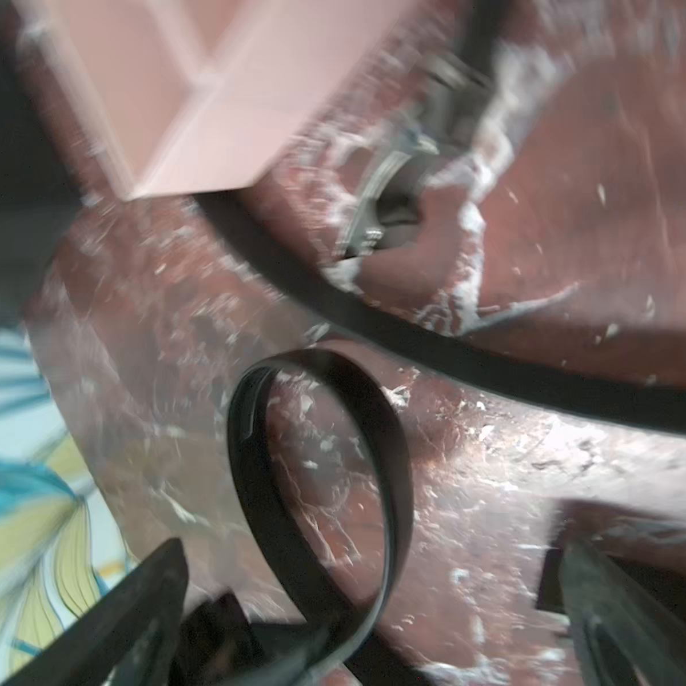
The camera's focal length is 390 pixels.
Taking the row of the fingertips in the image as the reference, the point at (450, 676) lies below it.
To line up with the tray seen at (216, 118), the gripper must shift left.
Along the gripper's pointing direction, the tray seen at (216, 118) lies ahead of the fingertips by 10.8 centimeters.
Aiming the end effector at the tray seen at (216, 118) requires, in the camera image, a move up.
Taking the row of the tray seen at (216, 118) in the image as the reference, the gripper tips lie below it.
